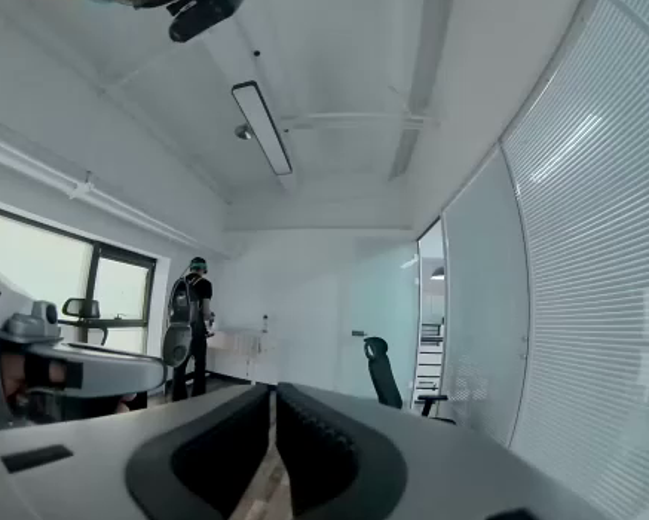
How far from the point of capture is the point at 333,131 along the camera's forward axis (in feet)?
8.82

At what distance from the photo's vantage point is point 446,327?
2.09m

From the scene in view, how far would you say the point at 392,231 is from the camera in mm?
3327

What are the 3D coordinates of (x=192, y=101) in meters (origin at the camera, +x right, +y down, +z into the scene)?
(-1.327, -1.742, 1.878)

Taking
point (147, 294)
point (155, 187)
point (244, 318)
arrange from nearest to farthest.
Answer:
point (155, 187) → point (147, 294) → point (244, 318)

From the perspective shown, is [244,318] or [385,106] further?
[244,318]

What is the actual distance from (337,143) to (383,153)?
2.164 ft

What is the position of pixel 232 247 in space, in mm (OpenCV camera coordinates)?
(-1528, -229, 3532)

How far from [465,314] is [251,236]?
3087 millimetres

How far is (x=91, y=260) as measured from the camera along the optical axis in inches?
61.85

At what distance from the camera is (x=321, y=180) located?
3.68 meters

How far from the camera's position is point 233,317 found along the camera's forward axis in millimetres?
3245

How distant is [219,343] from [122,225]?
187.8cm

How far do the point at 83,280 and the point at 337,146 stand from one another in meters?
3.50

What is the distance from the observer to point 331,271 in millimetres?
3276

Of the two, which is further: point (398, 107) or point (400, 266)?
point (400, 266)

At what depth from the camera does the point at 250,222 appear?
3628mm

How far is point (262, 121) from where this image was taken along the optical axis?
1.72 m

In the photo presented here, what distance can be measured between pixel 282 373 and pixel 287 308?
38.91 inches

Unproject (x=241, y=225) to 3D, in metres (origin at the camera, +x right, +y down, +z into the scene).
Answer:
(-1.400, -0.616, 3.627)

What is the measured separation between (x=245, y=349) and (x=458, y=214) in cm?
277.5

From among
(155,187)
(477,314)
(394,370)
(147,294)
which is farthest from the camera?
(394,370)

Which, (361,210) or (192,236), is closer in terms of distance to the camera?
(192,236)
